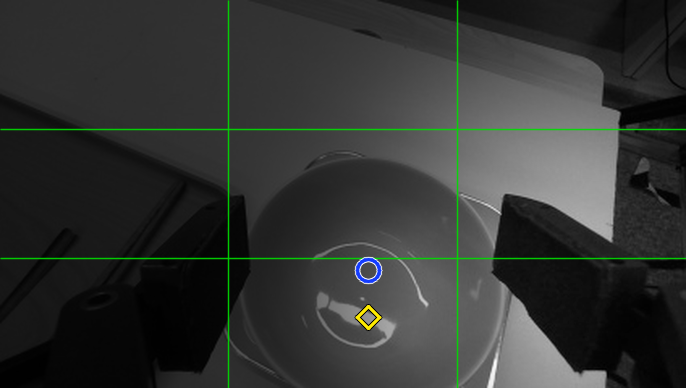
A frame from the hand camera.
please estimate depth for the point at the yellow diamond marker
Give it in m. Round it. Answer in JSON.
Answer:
{"value_m": 0.20}
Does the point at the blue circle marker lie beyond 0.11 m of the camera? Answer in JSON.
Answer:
{"value": true}
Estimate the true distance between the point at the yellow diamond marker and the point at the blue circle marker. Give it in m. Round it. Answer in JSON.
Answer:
{"value_m": 0.03}
